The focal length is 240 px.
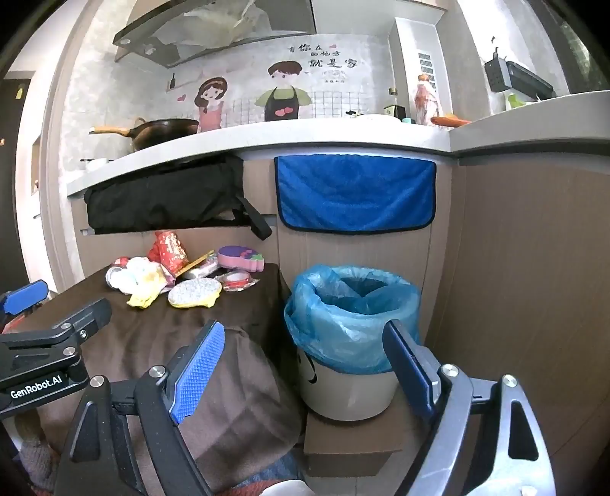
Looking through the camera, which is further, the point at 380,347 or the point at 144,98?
the point at 144,98

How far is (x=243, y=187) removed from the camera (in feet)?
1.682

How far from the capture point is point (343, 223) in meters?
0.496

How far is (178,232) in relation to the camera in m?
0.573

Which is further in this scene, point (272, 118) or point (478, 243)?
point (272, 118)

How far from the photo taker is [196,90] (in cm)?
92.1

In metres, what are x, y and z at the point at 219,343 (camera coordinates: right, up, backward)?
(-0.041, -0.042, -0.105)

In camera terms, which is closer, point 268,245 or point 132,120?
point 268,245

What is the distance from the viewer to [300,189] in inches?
19.11

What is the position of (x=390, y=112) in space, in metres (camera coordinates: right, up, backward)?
(0.321, 0.542, -0.708)

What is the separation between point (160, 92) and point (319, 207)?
1.308m

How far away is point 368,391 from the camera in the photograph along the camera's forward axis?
14.42 inches

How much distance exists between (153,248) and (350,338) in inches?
19.98

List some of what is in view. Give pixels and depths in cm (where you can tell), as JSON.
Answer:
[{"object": "blue liner", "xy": [351, 301], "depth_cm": 46.9}, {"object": "wooden panel", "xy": [534, 286]}, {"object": "brown box", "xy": [351, 446], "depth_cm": 35.4}]

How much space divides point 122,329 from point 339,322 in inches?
13.72

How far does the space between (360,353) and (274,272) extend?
0.275m

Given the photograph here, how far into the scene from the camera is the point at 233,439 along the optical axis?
184 mm

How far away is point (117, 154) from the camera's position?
0.833 m
